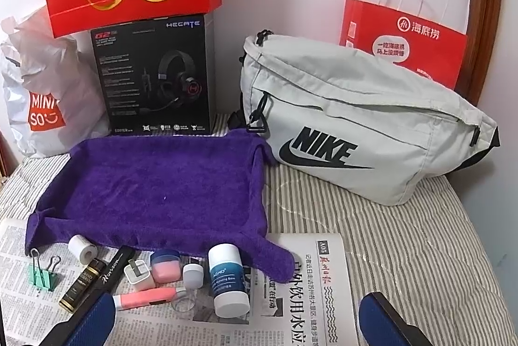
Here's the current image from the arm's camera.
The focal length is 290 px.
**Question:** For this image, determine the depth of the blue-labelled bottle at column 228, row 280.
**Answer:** The depth is 28.2cm.

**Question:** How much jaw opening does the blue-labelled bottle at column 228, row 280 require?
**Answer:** I'd say 3.5cm.

